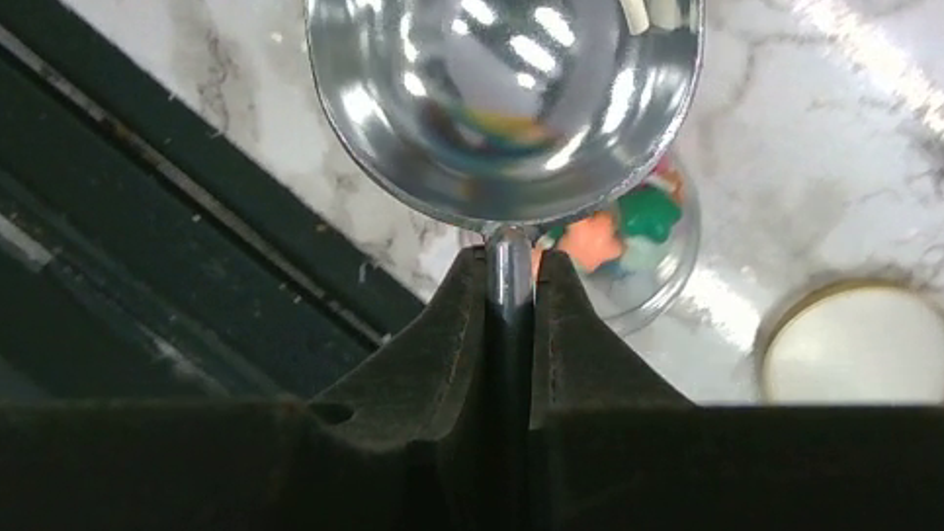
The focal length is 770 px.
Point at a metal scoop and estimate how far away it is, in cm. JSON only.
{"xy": [489, 86], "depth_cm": 12.5}
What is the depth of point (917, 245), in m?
0.31
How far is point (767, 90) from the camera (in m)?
0.30
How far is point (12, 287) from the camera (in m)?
0.35
